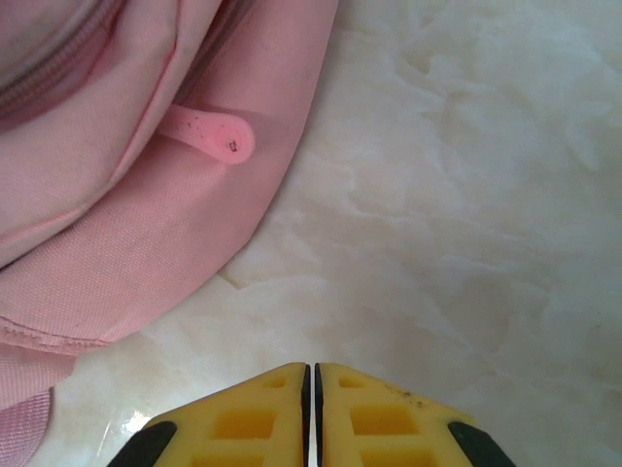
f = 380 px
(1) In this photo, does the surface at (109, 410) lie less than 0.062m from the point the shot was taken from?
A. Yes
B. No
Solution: B.
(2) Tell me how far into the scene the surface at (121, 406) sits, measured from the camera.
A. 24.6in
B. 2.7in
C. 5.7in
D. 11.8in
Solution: C.
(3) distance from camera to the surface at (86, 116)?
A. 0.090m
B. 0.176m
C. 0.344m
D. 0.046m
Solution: A.
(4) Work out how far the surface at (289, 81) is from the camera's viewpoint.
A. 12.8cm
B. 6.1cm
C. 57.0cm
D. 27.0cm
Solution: A.
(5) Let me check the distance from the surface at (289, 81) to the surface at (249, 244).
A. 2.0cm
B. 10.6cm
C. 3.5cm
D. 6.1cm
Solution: D.
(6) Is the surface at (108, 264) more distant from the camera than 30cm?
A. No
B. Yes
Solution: A.
